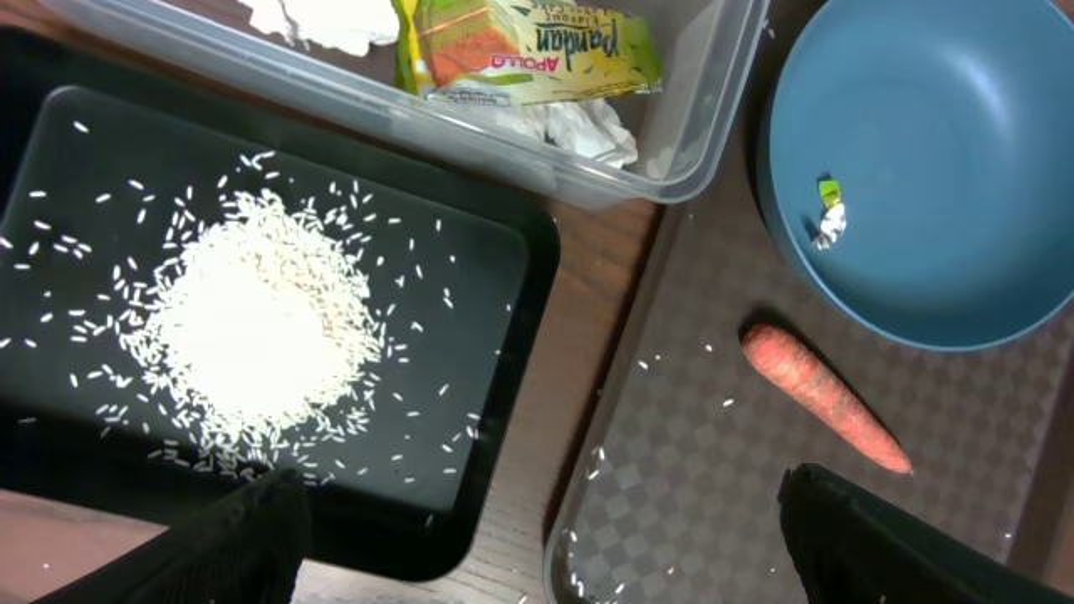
Would pulling the carrot to the right bring it closer to the centre of the photo?
A) no
B) yes
A)
To centre the carrot in a zoomed-in view, which direction should the view window pan, right or left?
A) left
B) right
B)
